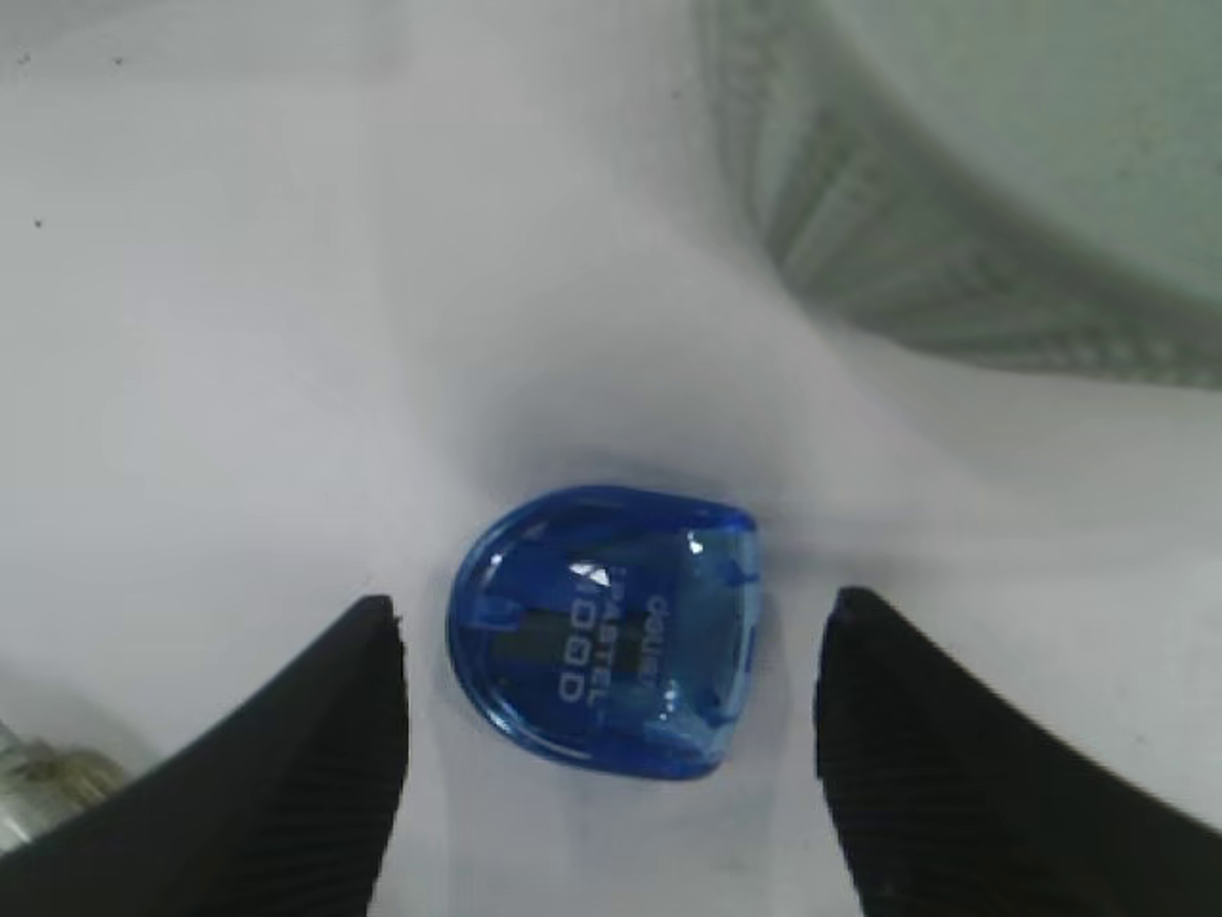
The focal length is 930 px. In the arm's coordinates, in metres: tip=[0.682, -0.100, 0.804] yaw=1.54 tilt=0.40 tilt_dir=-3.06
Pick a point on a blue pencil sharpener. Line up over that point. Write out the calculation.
Blue pencil sharpener: pixel (611, 633)
Going straight down, the gripper lands at: (605, 619)
Gap right in the image: about 0.000 m
Gap up in the image: about -0.001 m
Image right, in the arm's axes = (cos(yaw), sin(yaw)) = (cos(1.54), sin(1.54)) = (0.031, 1.000)
Image up, in the arm's axes = (-sin(yaw), cos(yaw)) = (-1.000, 0.031)
Move = gap right * image right + gap up * image up = 0.000 * (0.031, 1.000) + (-0.001) * (-1.000, 0.031) = (0.001, 0.000) m
New position = tip + move = (0.682, -0.100) + (0.001, 0.000) = (0.683, -0.100) m
Length of the move = sqrt(0.001^2 + 0.000^2) = 0.001 m
Lined up to begin with (within 0.02 m)? 0.001 < 0.02, so yes
